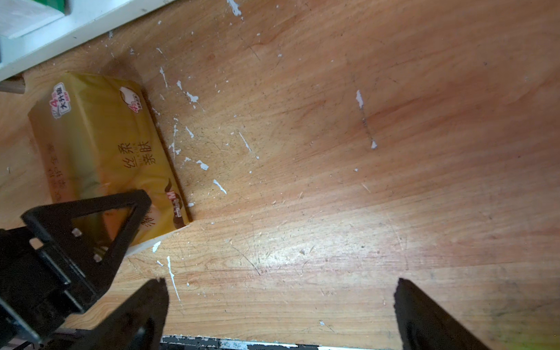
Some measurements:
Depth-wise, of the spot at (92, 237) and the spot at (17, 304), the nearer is the spot at (17, 304).
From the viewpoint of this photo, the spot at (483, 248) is 15.1 cm away.
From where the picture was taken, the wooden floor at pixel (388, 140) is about 16.5 cm away.
